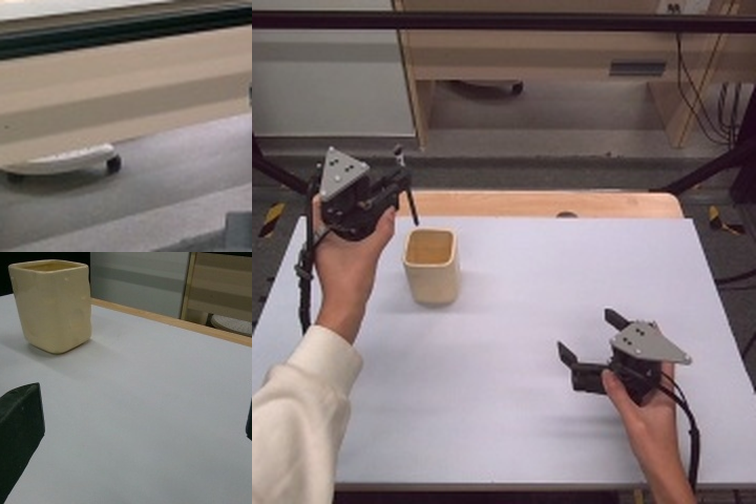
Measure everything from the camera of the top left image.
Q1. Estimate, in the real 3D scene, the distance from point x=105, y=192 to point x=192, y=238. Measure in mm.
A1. 423 mm

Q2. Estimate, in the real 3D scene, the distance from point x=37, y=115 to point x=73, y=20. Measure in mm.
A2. 269 mm

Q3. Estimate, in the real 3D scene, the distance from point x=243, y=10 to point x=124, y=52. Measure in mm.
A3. 403 mm

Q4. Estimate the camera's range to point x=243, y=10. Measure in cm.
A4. 104.6 cm

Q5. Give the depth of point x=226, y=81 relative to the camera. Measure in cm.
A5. 147.3 cm

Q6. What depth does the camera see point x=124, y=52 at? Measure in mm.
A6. 1373 mm

